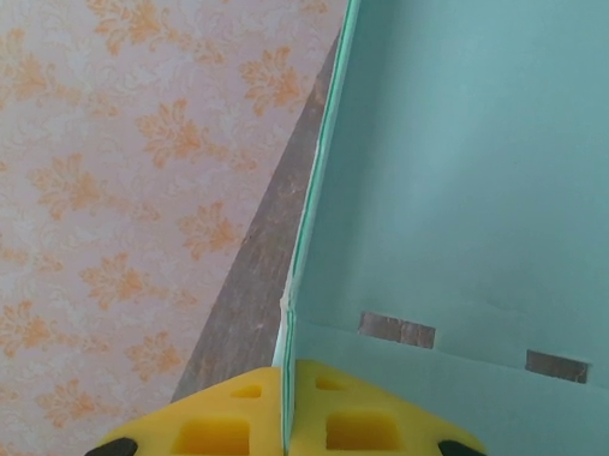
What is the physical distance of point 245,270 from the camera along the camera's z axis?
0.415 metres

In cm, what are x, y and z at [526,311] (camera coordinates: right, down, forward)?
(5.1, 1.9, 11.1)

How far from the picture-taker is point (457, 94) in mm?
114

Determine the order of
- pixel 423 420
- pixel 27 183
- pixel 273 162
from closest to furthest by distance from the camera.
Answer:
pixel 423 420
pixel 27 183
pixel 273 162

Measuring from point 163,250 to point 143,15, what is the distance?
0.644 ft

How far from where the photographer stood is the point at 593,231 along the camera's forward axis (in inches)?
4.48

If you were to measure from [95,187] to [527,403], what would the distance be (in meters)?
0.358

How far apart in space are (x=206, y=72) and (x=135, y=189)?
0.373 ft

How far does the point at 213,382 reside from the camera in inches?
15.92

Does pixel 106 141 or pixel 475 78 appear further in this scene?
pixel 106 141

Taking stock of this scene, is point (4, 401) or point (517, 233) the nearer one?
point (517, 233)

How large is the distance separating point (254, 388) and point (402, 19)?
89 millimetres

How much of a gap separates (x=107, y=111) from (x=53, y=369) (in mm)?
249

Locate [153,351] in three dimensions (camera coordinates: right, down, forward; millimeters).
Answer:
(-148, 120, 458)

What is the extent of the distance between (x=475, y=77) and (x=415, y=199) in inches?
1.34

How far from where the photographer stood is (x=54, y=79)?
33.9 cm

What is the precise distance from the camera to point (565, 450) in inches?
4.27

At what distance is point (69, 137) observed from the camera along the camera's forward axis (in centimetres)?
35.8

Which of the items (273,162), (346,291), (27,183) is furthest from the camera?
(273,162)

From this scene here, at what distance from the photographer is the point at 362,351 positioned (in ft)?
0.338

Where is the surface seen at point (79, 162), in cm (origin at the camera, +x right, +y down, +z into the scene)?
(-18.1, -5.3, 36.8)

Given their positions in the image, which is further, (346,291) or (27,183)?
(27,183)

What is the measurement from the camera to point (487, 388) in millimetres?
108
